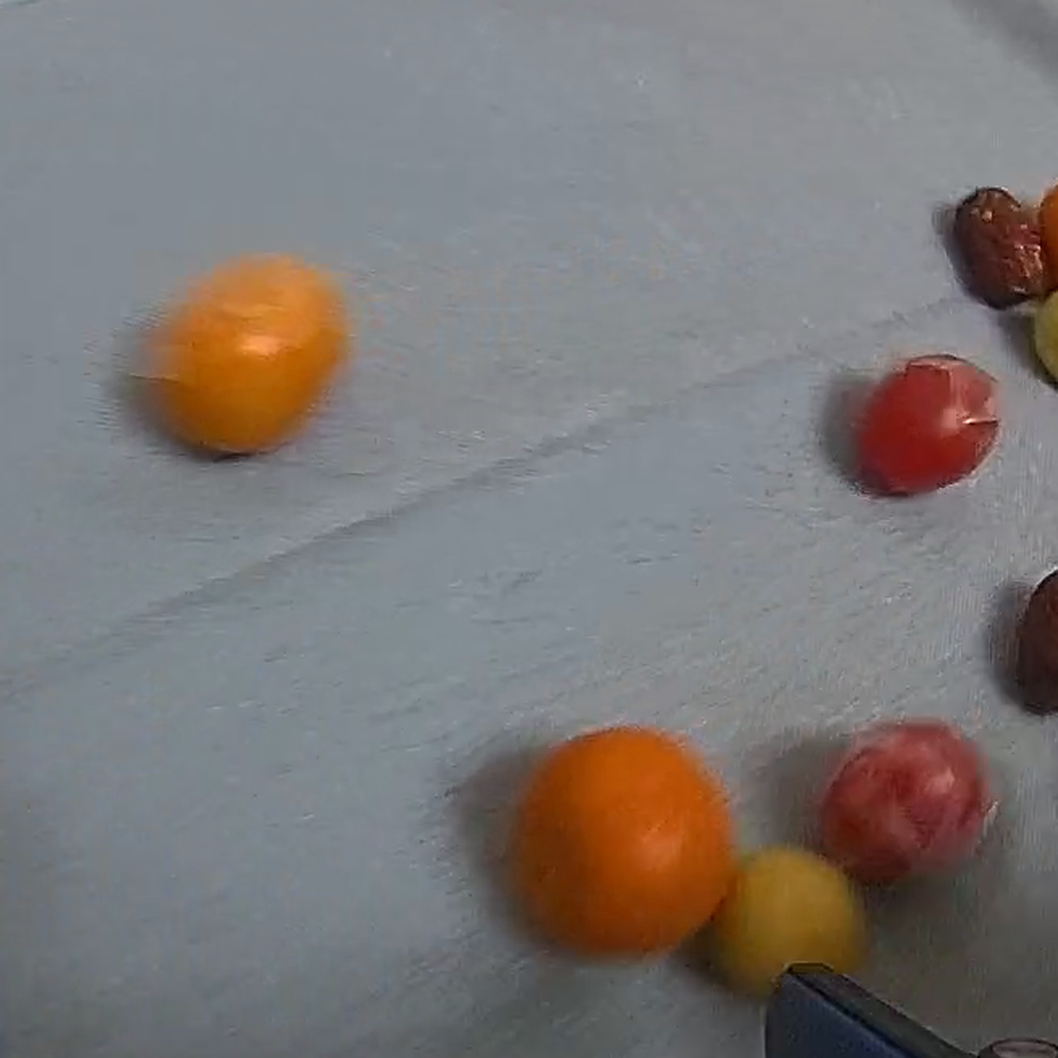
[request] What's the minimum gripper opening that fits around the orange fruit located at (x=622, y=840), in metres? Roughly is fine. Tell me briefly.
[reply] Probably around 0.04 meters.
